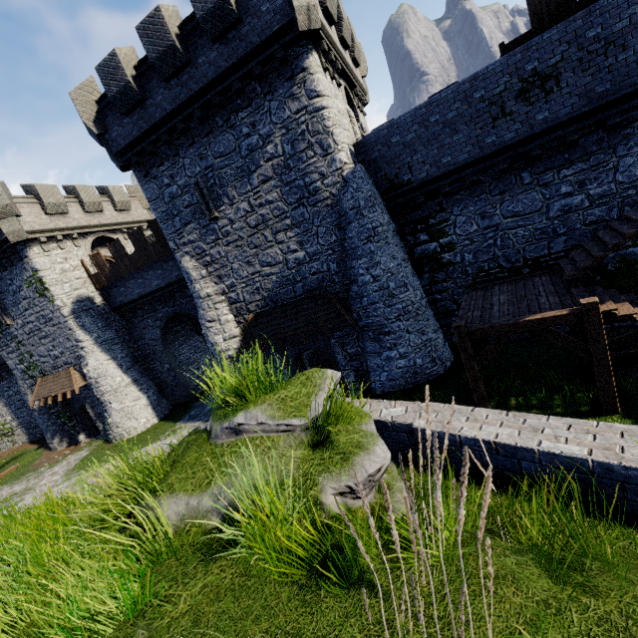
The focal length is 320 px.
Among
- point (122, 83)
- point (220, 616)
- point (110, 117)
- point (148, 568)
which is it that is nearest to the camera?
point (220, 616)

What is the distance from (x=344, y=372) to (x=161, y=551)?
39.8 ft

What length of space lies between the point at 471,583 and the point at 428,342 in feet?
37.8

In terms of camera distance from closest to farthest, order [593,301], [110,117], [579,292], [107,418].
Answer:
[593,301] < [579,292] < [110,117] < [107,418]

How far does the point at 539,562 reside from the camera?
220 cm

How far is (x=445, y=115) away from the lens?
11422 mm

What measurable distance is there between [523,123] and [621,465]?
1188 cm

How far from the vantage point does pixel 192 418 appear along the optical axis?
20.7 m

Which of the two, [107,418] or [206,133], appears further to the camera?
[107,418]

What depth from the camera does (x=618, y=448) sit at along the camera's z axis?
8.78ft

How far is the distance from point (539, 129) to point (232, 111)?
1109 centimetres

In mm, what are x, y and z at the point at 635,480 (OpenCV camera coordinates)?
(2510, 1284, 2529)

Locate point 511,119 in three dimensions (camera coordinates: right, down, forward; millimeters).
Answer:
(6430, -6662, 10633)

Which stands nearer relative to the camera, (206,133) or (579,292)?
(579,292)

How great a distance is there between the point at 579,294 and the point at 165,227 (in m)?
16.6

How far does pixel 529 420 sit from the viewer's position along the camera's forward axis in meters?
3.32

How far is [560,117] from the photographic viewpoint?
10086 millimetres

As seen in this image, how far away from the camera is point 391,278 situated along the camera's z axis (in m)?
12.5

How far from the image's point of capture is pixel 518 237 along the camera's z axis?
40.2 ft

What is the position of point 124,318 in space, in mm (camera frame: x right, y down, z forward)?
(-14242, -36, 23312)

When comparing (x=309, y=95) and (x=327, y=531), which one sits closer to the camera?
(x=327, y=531)

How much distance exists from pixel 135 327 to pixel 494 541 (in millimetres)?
25756

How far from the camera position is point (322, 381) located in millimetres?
4301
